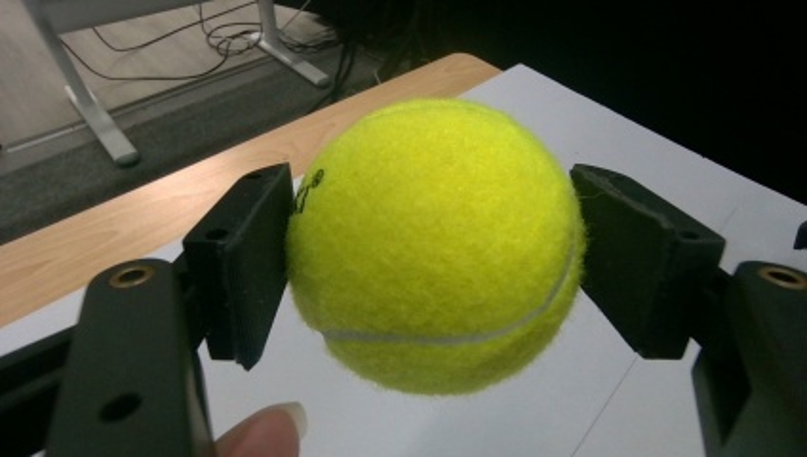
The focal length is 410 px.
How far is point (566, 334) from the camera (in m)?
0.295
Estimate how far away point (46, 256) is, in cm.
32.8
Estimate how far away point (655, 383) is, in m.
0.276
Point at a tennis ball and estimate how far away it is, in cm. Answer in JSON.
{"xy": [434, 242], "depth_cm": 7.9}
